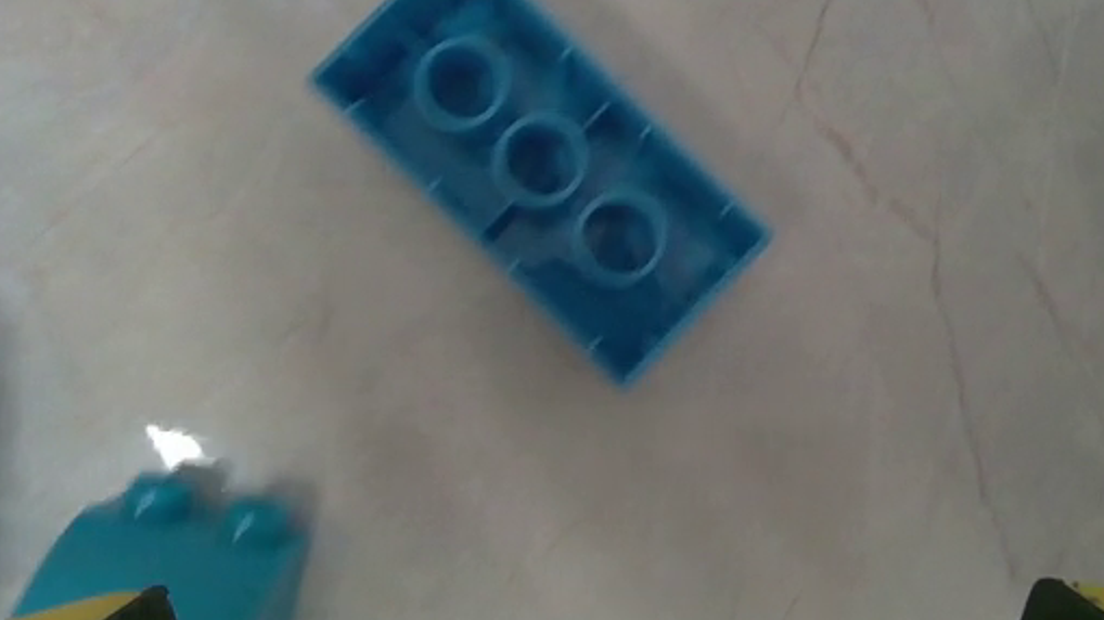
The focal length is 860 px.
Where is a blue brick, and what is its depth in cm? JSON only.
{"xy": [467, 83], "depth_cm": 12.6}
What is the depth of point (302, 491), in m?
0.143
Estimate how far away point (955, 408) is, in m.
0.145
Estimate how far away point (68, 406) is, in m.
0.143
